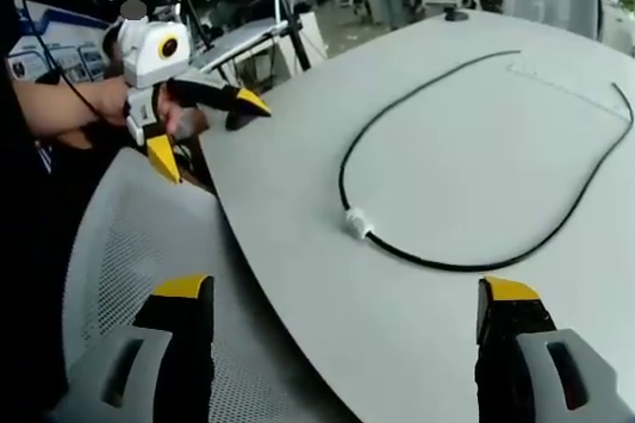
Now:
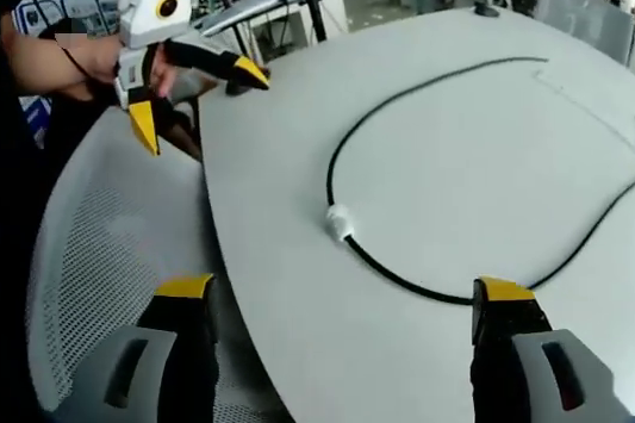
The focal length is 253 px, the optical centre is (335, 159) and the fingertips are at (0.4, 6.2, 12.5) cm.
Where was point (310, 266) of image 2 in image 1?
[338, 264]
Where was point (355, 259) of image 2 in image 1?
[377, 251]
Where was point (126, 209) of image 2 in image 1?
[151, 246]
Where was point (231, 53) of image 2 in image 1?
[231, 86]
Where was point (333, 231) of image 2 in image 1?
[354, 231]
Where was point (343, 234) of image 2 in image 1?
[364, 231]
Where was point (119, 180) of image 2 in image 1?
[142, 216]
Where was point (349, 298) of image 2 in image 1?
[379, 285]
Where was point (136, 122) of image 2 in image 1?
[156, 154]
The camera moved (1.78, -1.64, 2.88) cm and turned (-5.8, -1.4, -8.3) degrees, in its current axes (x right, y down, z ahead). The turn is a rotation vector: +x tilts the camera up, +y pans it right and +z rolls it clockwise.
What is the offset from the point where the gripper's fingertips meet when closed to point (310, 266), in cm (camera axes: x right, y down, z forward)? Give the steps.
Match in image 1: (338, 264)
Lens distortion: small
Corrected for the turn = (338, 264) rotated by (5.8, 1.4, 8.3) degrees = (331, 235)
Parallax in y = 235 - 266 = -31 px
Pixels from centre = 235 - 159 = 76 px
Depth = (focal length * move down - pixels from centre * move ahead) / parallax = (253 * (-1.64) - 76 * 2.88) / (-31) = (-414.92 - 218.88) / (-31) = -633.8 / (-31) = 20.4 cm
Right of the camera ≈ -2.2 cm
Down from the camera ≈ 9.3 cm
Offset = (right, down, depth) - fingertips = (-2.2, 9.3, 20.4) - (0.4, 6.2, 12.5) = (-2.6, 3.1, 7.9) cm
Is that point where the fingertips would close? no
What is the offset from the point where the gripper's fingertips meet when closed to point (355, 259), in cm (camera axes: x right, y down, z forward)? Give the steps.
Match in image 1: (377, 251)
Lens distortion: small
Corrected for the turn = (377, 251) rotated by (5.8, 1.4, 8.3) degrees = (370, 229)
Parallax in y = 229 - 259 = -30 px
Pixels from centre = 229 - 159 = 70 px
Depth = (focal length * move down - pixels from centre * move ahead) / parallax = (253 * (-1.64) - 70 * 2.88) / (-30) = (-414.92 - 201.6) / (-30) = -616.52 / (-30) = 20.6 cm
Right of the camera ≈ 1.7 cm
Down from the camera ≈ 8.6 cm
Offset = (right, down, depth) - fingertips = (1.7, 8.6, 20.6) - (0.4, 6.2, 12.5) = (1.3, 2.4, 8.1) cm
Is that point where the fingertips would close? no
